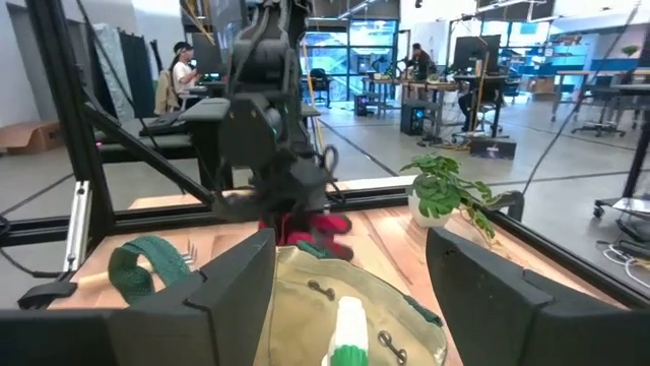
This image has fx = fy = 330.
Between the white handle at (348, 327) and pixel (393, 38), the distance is 6.07 m.
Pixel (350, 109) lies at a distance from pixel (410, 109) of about 1.21 m.
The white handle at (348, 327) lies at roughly 0.15 m from the camera.
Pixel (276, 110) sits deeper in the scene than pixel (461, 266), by 0.27 m.
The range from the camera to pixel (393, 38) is 5.53 m.
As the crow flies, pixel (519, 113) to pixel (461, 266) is 6.88 m.
